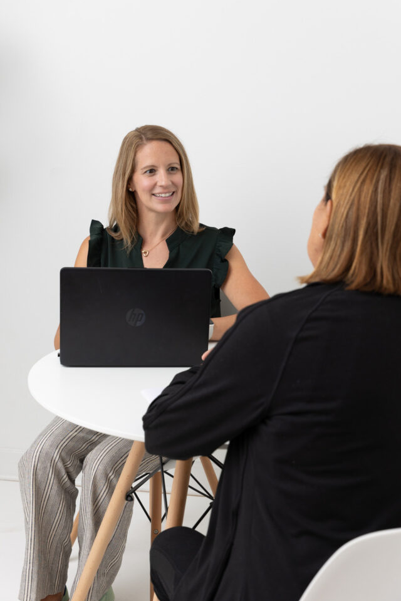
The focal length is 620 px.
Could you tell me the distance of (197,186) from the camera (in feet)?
8.16

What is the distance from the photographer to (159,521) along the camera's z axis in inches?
74.2

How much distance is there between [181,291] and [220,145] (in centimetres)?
108

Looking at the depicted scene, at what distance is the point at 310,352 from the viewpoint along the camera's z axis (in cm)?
87

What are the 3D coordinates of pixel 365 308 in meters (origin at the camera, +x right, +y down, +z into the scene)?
(0.23, 0.01, 0.88)

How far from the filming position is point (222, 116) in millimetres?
2422

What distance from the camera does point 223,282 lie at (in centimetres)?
213

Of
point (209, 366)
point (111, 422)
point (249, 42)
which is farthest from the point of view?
point (249, 42)

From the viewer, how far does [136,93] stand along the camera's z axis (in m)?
2.49

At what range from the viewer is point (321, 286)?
923mm

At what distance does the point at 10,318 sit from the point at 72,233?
490 millimetres

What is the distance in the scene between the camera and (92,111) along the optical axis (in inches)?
99.8

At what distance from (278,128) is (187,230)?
0.57 metres

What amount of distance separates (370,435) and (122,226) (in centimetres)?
147

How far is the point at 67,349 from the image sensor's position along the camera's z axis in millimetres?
1592

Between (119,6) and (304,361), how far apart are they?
2.06 meters

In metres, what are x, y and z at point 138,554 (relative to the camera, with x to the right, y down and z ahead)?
(-0.23, 0.94, 2.32)

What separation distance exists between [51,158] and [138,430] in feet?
5.44

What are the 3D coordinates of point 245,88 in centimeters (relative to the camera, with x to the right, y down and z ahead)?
(17, -82, 239)

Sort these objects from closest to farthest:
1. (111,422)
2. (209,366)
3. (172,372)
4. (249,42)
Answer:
(209,366) < (111,422) < (172,372) < (249,42)

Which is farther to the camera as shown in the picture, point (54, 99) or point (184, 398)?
point (54, 99)

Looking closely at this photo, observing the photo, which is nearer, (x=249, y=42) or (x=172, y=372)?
(x=172, y=372)

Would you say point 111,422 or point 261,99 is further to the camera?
point 261,99
